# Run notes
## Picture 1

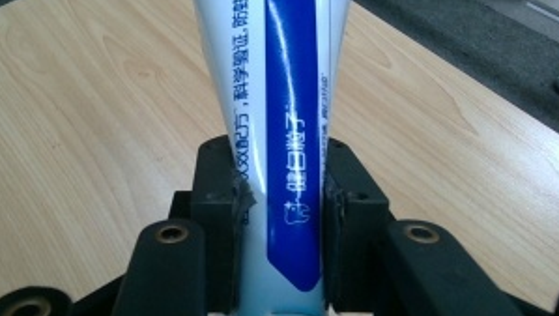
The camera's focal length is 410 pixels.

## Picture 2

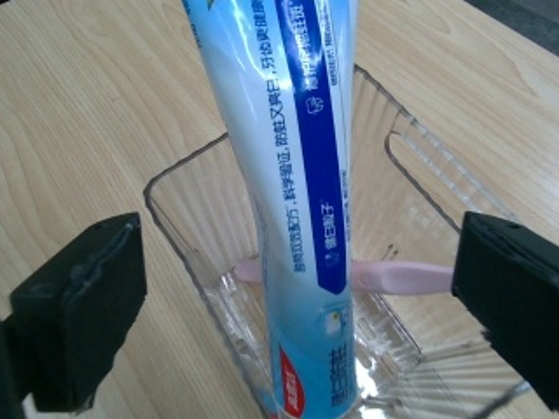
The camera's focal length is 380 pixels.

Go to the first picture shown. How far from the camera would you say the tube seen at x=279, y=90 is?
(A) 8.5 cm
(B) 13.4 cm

A

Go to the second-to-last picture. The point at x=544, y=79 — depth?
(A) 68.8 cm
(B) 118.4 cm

B

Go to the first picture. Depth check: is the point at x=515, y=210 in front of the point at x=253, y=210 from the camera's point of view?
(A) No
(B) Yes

A

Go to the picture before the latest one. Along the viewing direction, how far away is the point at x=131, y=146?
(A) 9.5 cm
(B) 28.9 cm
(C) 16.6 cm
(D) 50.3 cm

B

